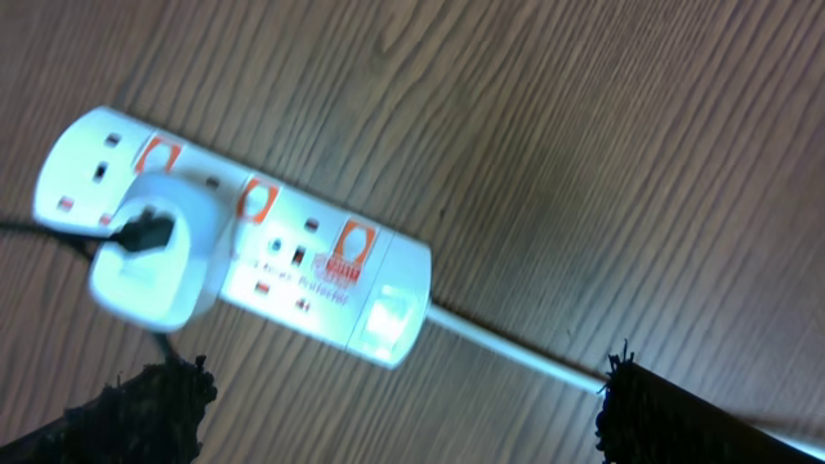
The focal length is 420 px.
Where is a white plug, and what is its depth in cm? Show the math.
Location: (156, 285)
Endpoints: (136, 322), (195, 185)
Size in the image = √((195 - 136)² + (322 - 185)²) = 149 px
Physical size ≈ 6.9 cm
Distance = focal length · physical size / size in the image = 420 · 6.9 / 149 = 19.4 cm
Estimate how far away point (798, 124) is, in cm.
23.0
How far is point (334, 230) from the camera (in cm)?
21.3
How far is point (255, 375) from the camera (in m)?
0.243
